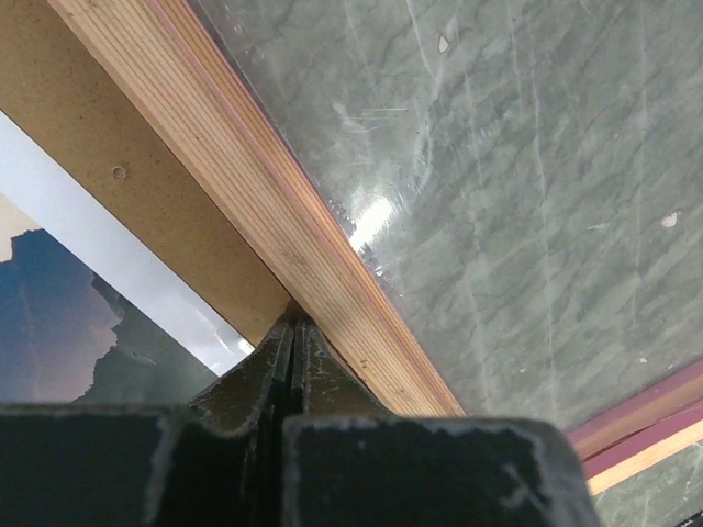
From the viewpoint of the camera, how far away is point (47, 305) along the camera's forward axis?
0.412ft

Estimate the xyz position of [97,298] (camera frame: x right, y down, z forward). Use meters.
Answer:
(-0.072, 0.010, 0.128)

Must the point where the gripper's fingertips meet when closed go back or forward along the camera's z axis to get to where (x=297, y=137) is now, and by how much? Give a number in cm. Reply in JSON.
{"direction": "back", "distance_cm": 2.3}

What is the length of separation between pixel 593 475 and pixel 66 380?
0.224 metres

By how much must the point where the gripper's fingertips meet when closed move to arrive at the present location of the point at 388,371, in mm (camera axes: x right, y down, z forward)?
(29, 17, 7)

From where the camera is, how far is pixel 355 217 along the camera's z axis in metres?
0.141

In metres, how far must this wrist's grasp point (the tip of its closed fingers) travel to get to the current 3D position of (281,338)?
0.032

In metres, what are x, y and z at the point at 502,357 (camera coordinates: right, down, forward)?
(0.058, 0.037, 0.188)

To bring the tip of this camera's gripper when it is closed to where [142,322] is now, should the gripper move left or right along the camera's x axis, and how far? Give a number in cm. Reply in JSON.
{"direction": "left", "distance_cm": 4.5}

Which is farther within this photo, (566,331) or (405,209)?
(566,331)

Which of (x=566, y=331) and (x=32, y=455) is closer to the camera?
(x=32, y=455)

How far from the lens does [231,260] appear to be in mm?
135

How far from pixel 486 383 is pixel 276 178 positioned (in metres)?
0.125

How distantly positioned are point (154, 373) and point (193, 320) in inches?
0.94

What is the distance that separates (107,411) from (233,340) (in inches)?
4.65

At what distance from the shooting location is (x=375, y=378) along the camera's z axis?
0.154 metres

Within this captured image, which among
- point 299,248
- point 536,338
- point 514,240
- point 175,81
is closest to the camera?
point 175,81

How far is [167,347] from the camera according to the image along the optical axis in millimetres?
143

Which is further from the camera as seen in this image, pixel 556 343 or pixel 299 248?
pixel 556 343

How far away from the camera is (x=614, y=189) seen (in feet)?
0.528

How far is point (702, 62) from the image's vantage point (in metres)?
0.146

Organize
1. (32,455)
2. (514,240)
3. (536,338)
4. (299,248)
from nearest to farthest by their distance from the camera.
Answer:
(32,455) → (299,248) → (514,240) → (536,338)

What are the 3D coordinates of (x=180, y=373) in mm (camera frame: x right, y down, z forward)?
(-55, 36, 148)

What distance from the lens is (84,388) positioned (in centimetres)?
14.1

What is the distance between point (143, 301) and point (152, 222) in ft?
0.082

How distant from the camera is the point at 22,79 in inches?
3.93
